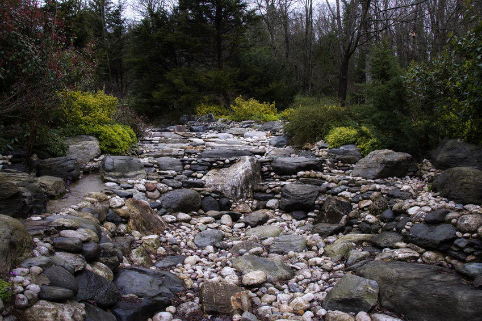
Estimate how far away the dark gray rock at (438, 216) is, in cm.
376.0
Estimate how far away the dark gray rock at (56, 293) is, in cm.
204.7
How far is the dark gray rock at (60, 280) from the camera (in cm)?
222.5
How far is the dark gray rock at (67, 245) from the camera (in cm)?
271.1
